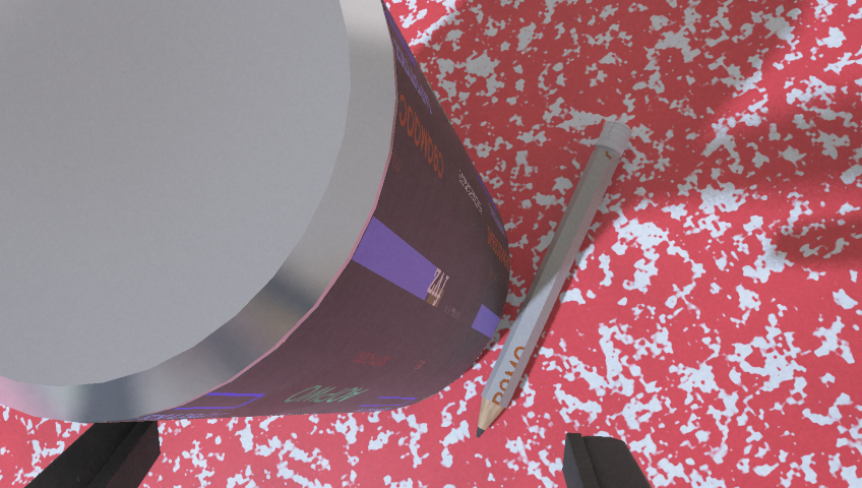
The separation between the fingertips and the pencil measures 7.9 centimeters.
In the wrist camera frame, the gripper points at the can by going up.
The lateral shift required before the jaws line up with the can is 1.1 centimeters left.
In image space, the end effector points at the surface at (16,480) after moving down.
The up/down offset of the surface at (363,373) from the tool axis, in the gripper's own frame, is 0.9 centimeters up.
Along the gripper's pointing direction, the surface at (16,480) lies ahead of the fingertips by 7.6 centimeters.
Straight-line range from the fingertips to the surface at (574,398): 7.7 centimeters.
